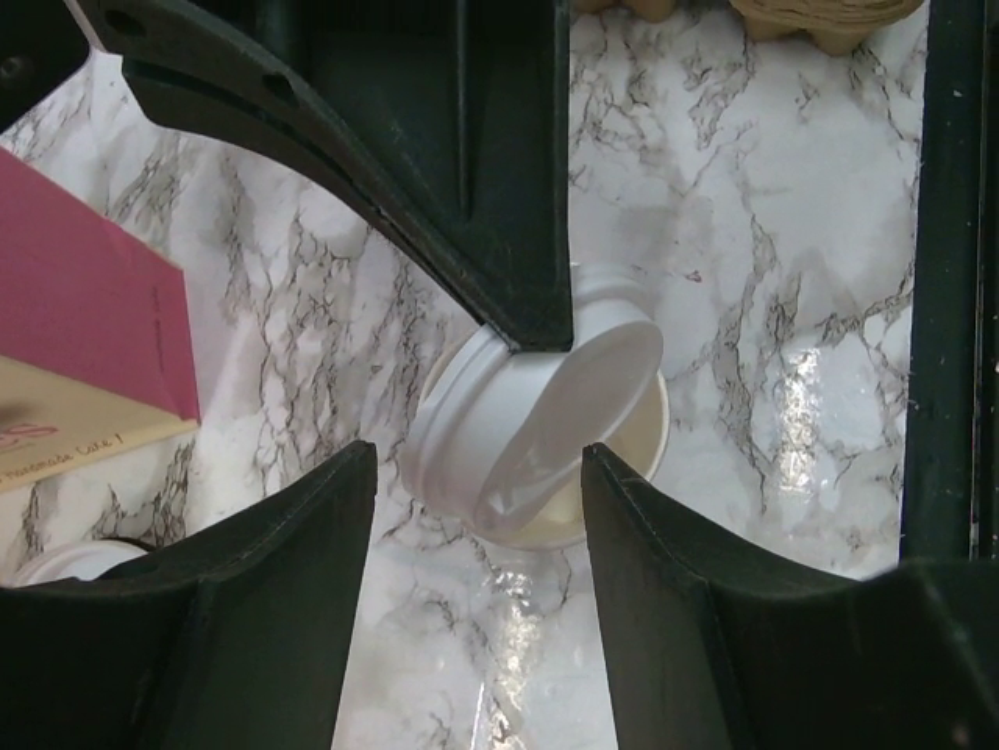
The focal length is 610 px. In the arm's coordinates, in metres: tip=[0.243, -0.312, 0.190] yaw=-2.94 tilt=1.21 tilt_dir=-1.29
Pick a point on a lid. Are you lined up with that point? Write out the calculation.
Lid: pixel (504, 425)
Going straight down, the gripper lands at: (479, 460)
Error right in the image ≈ 0.007 m
Error up in the image ≈ 0.007 m
Image right, in the arm's axes = (cos(yaw), sin(yaw)) = (cos(-2.94), sin(-2.94)) = (-0.980, -0.200)
Image up, in the arm's axes = (-sin(yaw), cos(yaw)) = (0.200, -0.980)
Move = error right · image right + error up · image up = 0.007 · (-0.980, -0.200) + 0.007 · (0.200, -0.980) = (-0.005, -0.008) m
Target = tip + move = (0.243, -0.312) + (-0.005, -0.008) = (0.238, -0.320) m
Length of the move = √((-0.005)² + (-0.008)²) = 0.009 m
Lined up (within 0.02 m)? 0.009 < 0.02, so yes
